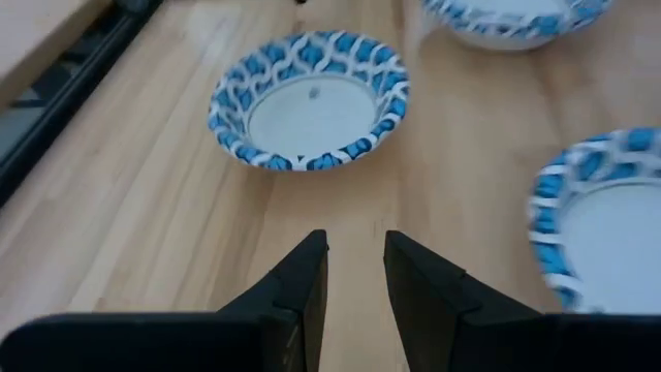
**Question:** Is the robot's tool lined up with the blue-and-white rimmed bowl at column 311, row 96, allowing 20 mm of error?
(A) No (B) Yes
**Answer:** A

**Question:** Along the tool's pointing axis, how far past the tip is the blue-and-white rimmed bowl at column 311, row 96?
(A) 268 mm (B) 65 mm (C) 167 mm (D) 104 mm
**Answer:** A

